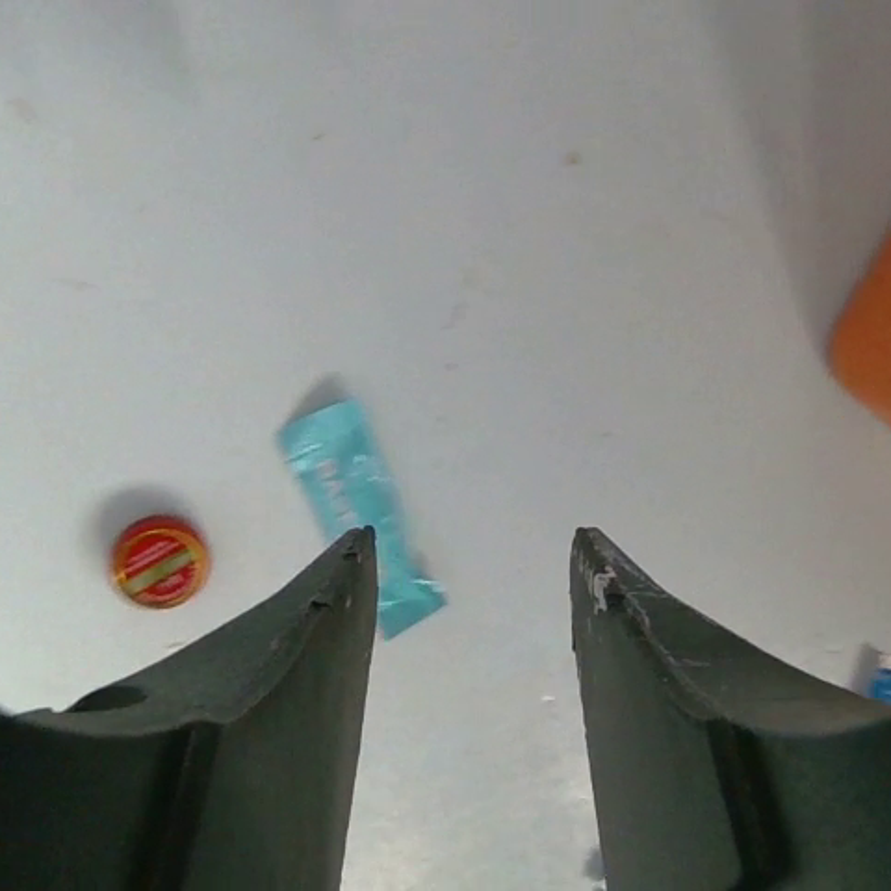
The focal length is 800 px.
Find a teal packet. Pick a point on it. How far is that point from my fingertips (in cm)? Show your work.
Where the fingertips would meet: pixel (470, 549), depth ≈ 14.9 cm
Teal packet: pixel (327, 440), depth ≈ 23.2 cm
Ahead = object depth − fingertip depth = 23.2 − 14.9 = 8.3 cm
Right of the fingertips ≈ -4.2 cm
Down from the fingertips ≈ -2.1 cm
Straight-line distance = √(ahead² + right² + down²) = √(8.3² + (-4.2)² + (-2.1)²) = 9.5 cm
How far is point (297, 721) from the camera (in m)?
0.09
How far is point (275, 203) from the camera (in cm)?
21.2
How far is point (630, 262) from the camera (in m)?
0.25
